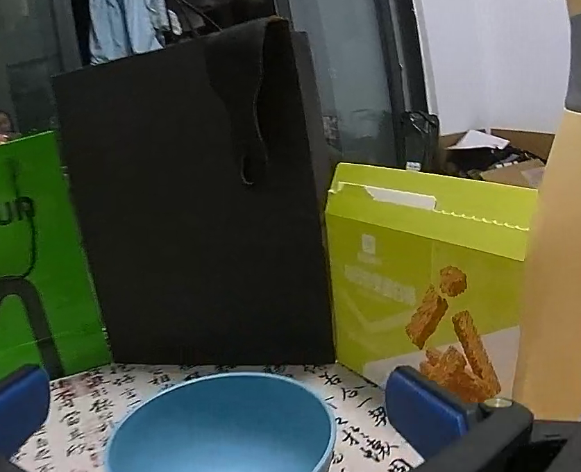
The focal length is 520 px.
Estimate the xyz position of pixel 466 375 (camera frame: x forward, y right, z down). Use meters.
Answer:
(0.367, 0.136, 0.103)

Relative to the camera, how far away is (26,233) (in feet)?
1.638

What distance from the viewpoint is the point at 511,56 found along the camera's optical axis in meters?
2.501

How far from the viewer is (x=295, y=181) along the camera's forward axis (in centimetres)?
47.1

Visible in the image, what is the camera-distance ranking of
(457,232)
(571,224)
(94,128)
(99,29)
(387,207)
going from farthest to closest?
1. (99,29)
2. (94,128)
3. (387,207)
4. (457,232)
5. (571,224)

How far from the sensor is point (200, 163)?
48.2cm

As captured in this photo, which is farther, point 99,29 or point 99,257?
point 99,29

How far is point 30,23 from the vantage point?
175.1 centimetres

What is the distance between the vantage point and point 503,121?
8.869 feet

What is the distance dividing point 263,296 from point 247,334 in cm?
4.8

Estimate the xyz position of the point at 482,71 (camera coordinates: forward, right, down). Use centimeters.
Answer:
(273.3, 112.7, -93.5)

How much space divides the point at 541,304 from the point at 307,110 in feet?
0.931

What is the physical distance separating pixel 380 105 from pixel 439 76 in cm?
38.4

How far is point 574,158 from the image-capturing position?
222mm

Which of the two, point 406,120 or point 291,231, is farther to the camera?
point 406,120

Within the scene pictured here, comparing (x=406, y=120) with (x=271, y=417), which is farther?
(x=406, y=120)

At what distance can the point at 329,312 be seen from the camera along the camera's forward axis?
50.5cm

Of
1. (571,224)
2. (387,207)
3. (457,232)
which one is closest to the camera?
(571,224)

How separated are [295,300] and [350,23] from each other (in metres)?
2.247

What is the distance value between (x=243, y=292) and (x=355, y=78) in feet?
7.186

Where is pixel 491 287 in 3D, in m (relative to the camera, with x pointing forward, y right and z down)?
(0.332, 0.137, 0.034)

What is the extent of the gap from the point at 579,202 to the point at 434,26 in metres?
2.661

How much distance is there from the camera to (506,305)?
0.324 meters
